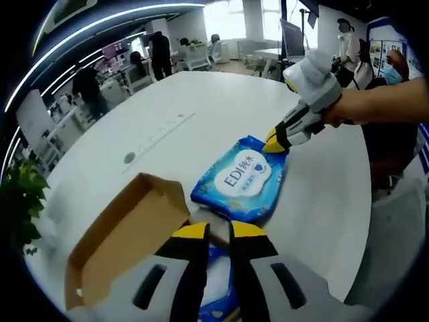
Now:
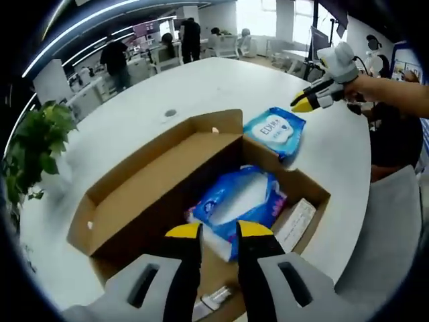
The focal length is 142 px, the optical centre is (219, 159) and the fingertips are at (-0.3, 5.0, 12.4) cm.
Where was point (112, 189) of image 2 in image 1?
[89, 254]
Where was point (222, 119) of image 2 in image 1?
[166, 189]
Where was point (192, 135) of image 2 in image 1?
[148, 193]
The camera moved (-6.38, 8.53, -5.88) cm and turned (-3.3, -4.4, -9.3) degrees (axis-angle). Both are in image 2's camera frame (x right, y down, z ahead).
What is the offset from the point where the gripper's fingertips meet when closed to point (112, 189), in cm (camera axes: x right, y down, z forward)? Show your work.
In image 1: (89, 254)
Lens distortion: too large to triangulate
Depth: about 22.8 cm
Right of the camera: about -22.3 cm
Down from the camera: about 6.2 cm
Offset = (right, down, depth) - fingertips = (-22.3, 6.2, 22.8) - (-0.3, 5.0, 12.4) = (-22.0, 1.2, 10.4) cm
Is that point where the fingertips would close? no
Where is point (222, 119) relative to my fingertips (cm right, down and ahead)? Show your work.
In image 1: (166, 189)
Lens distortion: small
With the camera's turn undone = (166, 189) rotated by (3.3, 4.4, 9.3) degrees = (175, 172)
Shift in y = 172 - 119 = 53 px
Pixels from centre = 172 - 159 = 13 px
Depth = (focal length * move down - pixels from centre * move ahead) / shift = (142 * 8.53 - 13 * (-5.88)) / 53 = (1211.26 - (-76.44)) / 53 = 1287.7 / 53 = 24.3 cm
Right of the camera: about 0.5 cm
Down from the camera: about -7.1 cm
Offset = (right, down, depth) - fingertips = (0.5, -7.1, 24.3) - (-0.3, 5.0, 12.4) = (0.8, -12.1, 11.9) cm
Is that point where the fingertips would close? no
